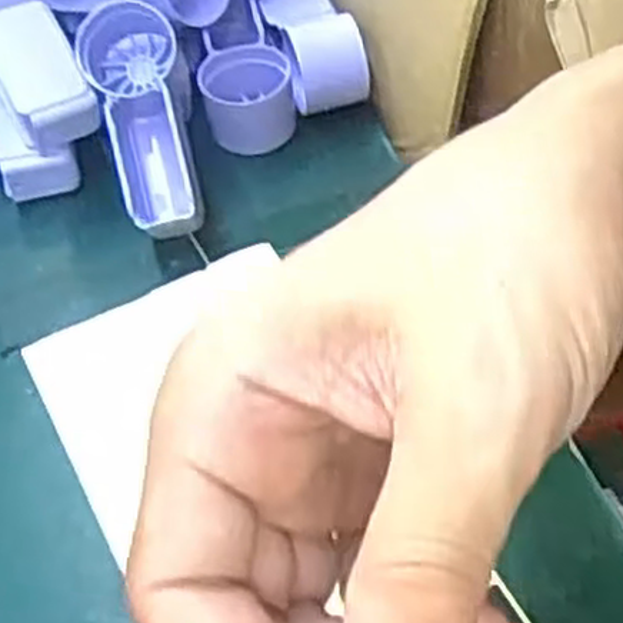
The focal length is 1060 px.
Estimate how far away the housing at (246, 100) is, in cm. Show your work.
Edges: (246, 45), (246, 157)
Physical span ≈ 4.9 cm
Apparent span = 157 - 45 = 112 px
Distance = focal length * physical span / apparent span = 1060 * 4.9 / 112 = 46.4 cm
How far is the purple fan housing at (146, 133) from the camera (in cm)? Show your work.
Edges: (113, 0), (190, 235)
Physical span ≈ 10.2 cm
Apparent span = sqrt((190 - 113)^2 + (235 - 0)^2) = 247 px
Distance = focal length * physical span / apparent span = 1060 * 10.2 / 247 = 43.8 cm
